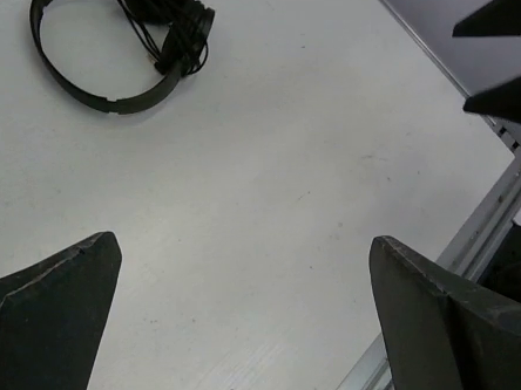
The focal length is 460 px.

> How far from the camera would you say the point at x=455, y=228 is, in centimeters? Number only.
56.0
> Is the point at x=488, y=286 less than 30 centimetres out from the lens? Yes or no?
no
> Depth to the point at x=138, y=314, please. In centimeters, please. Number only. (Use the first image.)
37.8
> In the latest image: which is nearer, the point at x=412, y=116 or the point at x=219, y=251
point at x=219, y=251
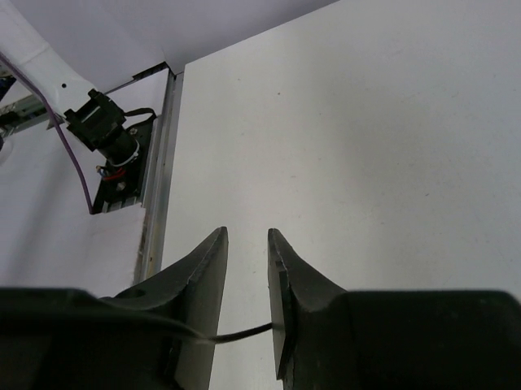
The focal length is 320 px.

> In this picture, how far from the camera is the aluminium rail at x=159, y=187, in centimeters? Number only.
55.2
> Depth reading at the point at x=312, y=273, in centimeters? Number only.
9.4
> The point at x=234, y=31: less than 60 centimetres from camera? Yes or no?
no
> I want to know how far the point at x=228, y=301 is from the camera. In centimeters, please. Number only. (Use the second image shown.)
37.4
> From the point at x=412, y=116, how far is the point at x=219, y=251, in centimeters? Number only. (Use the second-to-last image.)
34.1
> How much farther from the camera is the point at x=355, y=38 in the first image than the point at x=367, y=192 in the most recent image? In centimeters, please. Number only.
24.0
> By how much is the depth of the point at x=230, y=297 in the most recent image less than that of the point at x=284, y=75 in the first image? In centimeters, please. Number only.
17.5
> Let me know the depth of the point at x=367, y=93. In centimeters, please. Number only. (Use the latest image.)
49.2
